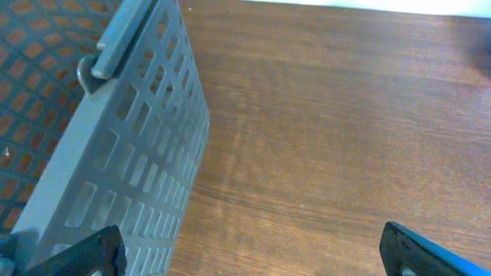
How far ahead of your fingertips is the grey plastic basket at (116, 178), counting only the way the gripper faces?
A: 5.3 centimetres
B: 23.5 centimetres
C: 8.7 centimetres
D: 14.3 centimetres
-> C
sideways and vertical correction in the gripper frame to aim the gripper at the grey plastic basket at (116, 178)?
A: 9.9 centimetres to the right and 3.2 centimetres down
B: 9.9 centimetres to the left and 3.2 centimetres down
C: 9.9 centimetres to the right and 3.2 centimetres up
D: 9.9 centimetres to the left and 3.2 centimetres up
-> B
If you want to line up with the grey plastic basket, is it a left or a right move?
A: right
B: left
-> B
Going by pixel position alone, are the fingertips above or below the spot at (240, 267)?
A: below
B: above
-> B
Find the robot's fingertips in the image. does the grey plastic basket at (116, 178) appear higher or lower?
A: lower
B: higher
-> B
